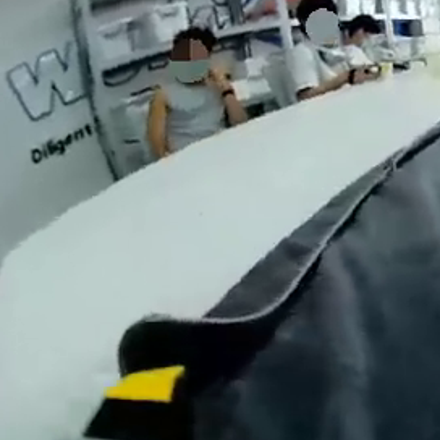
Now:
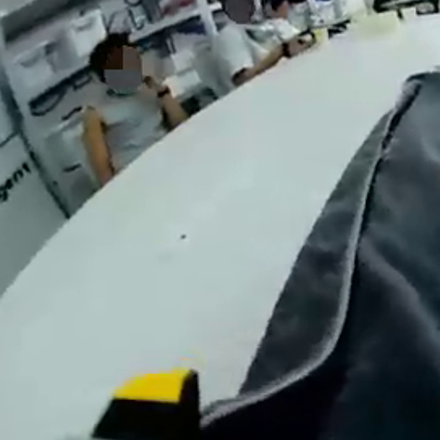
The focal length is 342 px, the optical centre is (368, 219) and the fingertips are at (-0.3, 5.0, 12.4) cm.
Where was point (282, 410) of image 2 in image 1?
[206, 345]
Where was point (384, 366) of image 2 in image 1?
[301, 340]
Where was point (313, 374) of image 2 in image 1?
[237, 324]
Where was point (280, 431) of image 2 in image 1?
[201, 362]
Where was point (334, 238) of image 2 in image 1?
[310, 237]
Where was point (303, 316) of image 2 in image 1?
[258, 288]
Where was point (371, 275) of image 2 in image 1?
[325, 272]
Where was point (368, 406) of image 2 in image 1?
[274, 366]
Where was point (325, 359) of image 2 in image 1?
[254, 319]
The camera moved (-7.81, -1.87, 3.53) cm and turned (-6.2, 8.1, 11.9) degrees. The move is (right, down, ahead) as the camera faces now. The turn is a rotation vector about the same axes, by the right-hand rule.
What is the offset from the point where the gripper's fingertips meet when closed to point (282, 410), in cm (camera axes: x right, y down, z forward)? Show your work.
In image 1: (206, 345)
Lens distortion: too large to triangulate
Depth ≈ 17.8 cm
Right of the camera ≈ -5.2 cm
Down from the camera ≈ 11.5 cm
From the fingertips = (right, down, depth) - fingertips = (-5.2, 11.5, 17.8) - (-0.3, 5.0, 12.4) = (-4.9, 6.5, 5.4) cm
Between the fingers? no
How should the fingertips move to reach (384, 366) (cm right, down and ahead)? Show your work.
In image 1: (301, 340)
Lens distortion: noticeable, but triangulation still works here
Without the rotation = (301, 340) rotated by (6.2, -8.1, -11.9) degrees = (276, 319)
Parallax in x = 276 - 384 = -108 px
Pixels from centre = 276 - 368 = -92 px
Depth = (focal length · move right - pixels from centre · move ahead) / parallax = (342 · (-7.81) - (-92) · 3.53) / (-108) = (-2671.02 - (-324.76)) / (-108) = -2346.26 / (-108) = 21.7 cm
Right of the camera ≈ 1.1 cm
Down from the camera ≈ 10.0 cm
From the fingertips = (right, down, depth) - fingertips = (1.1, 10.0, 21.7) - (-0.3, 5.0, 12.4) = (1.4, 5.0, 9.3) cm
Between the fingers? no
